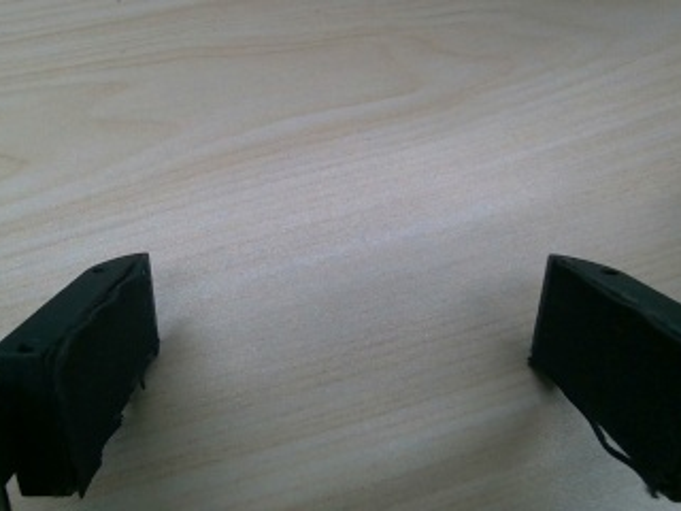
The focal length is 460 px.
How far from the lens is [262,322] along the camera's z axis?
102 millimetres

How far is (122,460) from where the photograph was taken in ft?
0.286

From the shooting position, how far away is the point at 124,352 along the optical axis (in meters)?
0.073

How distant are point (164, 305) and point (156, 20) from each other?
0.337ft

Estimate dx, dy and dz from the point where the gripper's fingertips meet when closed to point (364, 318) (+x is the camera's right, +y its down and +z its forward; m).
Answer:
(0.004, 0.008, -0.008)

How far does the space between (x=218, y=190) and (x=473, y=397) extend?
7.8 centimetres

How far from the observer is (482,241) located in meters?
0.116

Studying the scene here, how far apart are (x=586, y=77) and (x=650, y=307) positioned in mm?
101

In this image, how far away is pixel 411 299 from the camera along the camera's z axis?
4.23 inches

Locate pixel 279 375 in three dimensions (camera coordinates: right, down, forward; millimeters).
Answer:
(-13, 26, 97)

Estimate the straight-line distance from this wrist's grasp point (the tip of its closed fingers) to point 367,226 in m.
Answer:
0.015

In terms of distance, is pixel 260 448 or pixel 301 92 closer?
pixel 260 448

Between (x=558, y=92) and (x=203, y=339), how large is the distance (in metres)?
0.124

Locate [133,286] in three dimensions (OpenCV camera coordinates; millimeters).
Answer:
(-36, 5, 76)

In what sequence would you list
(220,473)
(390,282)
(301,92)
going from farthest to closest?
(301,92)
(390,282)
(220,473)

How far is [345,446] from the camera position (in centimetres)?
9.2

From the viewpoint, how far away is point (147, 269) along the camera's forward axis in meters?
0.083

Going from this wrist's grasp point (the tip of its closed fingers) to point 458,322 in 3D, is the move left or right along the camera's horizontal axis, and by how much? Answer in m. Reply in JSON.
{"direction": "right", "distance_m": 0.025}

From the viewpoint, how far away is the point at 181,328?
0.329ft

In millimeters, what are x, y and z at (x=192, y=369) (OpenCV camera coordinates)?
(-32, 24, 96)

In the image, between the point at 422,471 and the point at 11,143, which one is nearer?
the point at 422,471

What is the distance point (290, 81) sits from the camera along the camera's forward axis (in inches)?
5.43

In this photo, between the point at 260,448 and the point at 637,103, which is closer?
the point at 260,448

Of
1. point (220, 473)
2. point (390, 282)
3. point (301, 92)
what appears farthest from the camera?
point (301, 92)

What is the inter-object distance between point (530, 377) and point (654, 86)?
0.104 meters

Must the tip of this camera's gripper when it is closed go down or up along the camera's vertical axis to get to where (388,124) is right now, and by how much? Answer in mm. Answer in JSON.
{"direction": "up", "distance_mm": 43}
